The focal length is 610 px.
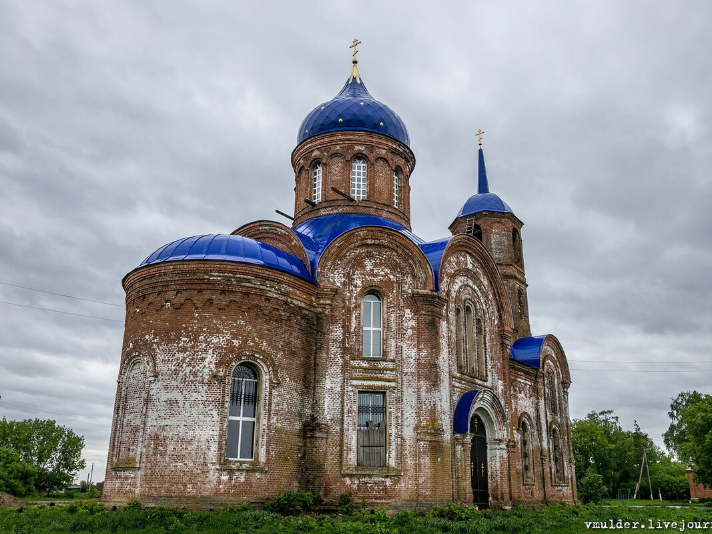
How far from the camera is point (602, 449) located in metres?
47.7

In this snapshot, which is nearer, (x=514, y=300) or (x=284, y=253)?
(x=284, y=253)

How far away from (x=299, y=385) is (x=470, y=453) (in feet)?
18.3

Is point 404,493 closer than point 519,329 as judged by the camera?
Yes

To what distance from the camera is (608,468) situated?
4945 centimetres

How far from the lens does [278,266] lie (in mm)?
15212

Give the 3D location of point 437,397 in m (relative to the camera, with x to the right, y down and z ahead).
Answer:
(2.13, 3.41, 15.81)

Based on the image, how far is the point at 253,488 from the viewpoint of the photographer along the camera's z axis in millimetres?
13547

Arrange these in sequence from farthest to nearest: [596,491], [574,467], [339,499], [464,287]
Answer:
[596,491] > [574,467] > [464,287] > [339,499]

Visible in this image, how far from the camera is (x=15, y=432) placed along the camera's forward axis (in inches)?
1587

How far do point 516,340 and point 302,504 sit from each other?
1417 centimetres

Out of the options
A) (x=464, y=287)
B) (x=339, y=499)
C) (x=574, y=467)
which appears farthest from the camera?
(x=574, y=467)

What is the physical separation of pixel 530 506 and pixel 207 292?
13.1 m

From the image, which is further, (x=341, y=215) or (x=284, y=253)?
(x=341, y=215)

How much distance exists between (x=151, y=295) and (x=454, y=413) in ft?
27.9

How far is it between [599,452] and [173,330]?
43.3 metres

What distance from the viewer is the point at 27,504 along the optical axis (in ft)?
56.4

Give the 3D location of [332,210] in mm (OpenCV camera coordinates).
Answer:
(-790, -1918, 20597)

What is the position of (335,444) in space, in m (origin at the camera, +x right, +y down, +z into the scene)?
(-0.51, 4.40, 15.07)

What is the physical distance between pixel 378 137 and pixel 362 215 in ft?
10.9

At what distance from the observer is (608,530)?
1380 centimetres

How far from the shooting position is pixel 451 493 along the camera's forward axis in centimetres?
1541

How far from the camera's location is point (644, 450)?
51127mm
